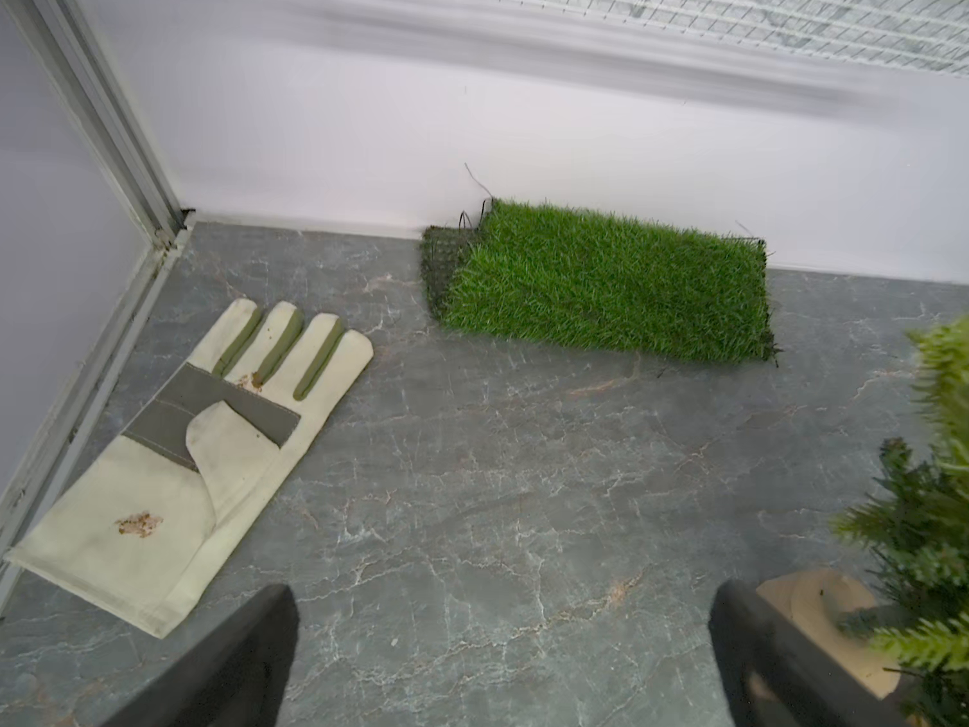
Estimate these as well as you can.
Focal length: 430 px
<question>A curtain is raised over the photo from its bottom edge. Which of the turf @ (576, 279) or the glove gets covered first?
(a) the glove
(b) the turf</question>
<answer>a</answer>
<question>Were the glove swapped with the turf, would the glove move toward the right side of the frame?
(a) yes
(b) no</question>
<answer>a</answer>
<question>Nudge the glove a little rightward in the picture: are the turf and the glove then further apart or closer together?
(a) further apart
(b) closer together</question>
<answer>b</answer>
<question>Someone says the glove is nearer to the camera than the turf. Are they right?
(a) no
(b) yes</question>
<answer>b</answer>
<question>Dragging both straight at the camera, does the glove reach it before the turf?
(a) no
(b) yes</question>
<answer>b</answer>
